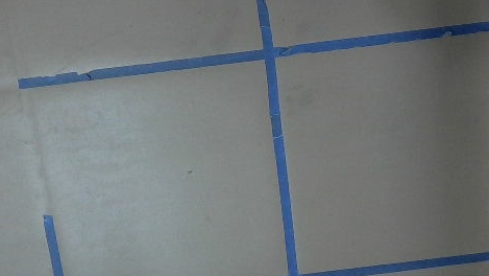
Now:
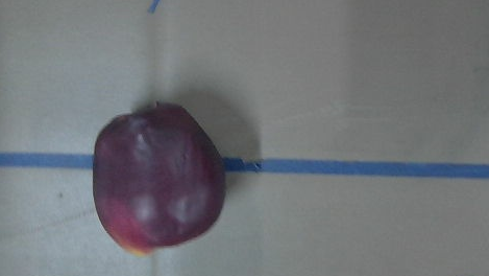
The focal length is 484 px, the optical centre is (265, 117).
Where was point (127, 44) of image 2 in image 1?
out of view
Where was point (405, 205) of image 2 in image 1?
[193, 88]
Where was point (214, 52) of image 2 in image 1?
[44, 2]
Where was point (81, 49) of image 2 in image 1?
out of view
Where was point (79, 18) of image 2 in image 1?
out of view
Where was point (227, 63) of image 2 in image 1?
[55, 7]
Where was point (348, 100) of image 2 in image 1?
[140, 21]
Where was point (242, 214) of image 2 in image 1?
[85, 111]
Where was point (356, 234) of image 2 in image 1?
[164, 113]
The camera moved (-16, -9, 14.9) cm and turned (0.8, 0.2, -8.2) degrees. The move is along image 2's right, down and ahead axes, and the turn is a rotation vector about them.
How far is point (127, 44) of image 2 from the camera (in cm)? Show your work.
Same point in image 1: out of view, so can't triangulate
Depth by eye ≈ 30.9 cm
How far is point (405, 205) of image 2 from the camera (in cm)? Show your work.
Same point in image 1: (193, 88)
Lens distortion: small
With the camera's turn undone = (193, 88) rotated by (-0.8, -0.2, 8.2) degrees = (196, 85)
Parallax in x = 196 − 405 = -209 px
Pixels from centre = 196 − 265 = -69 px
Depth = (focal length × move right − pixels from centre × move ahead) ÷ parallax = (484 × (-16) − (-69) × 14.9) ÷ (-209) = (-7744 − (-1028.1)) ÷ (-209) = -6715.9 ÷ (-209) = 32.1 cm
